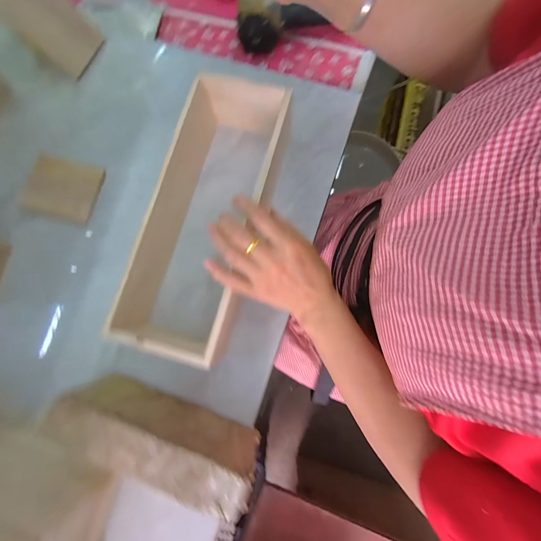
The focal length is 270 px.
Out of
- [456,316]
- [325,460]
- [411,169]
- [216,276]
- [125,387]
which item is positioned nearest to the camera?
[456,316]

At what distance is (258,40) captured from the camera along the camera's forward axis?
424 millimetres

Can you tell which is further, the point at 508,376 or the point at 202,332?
the point at 202,332

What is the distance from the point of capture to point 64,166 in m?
0.414

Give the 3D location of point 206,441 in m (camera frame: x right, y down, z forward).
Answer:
(-0.067, 0.178, 0.284)

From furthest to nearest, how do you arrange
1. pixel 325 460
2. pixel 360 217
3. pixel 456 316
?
pixel 325 460, pixel 360 217, pixel 456 316

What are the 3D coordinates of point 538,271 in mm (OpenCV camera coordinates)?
(142, 1, 144)

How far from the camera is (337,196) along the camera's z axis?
490 mm

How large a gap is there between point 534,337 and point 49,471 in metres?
0.430

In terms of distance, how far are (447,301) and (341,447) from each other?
3.357ft

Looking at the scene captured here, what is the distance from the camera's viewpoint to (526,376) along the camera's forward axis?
13.5 cm

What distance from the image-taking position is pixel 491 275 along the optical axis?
0.162 m

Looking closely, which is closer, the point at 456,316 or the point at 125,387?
the point at 456,316

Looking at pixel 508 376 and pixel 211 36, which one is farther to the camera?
pixel 211 36

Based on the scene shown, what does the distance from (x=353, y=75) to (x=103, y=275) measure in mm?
493

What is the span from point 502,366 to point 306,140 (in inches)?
14.17

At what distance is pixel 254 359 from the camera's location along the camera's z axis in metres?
0.374

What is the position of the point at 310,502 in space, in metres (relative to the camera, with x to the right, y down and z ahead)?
(0.082, 0.480, 0.563)

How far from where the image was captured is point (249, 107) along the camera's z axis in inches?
14.48

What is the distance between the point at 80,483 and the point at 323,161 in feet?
1.613

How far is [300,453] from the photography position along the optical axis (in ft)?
3.144

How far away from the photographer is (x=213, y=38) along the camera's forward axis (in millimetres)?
473

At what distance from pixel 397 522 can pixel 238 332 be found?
2.014ft
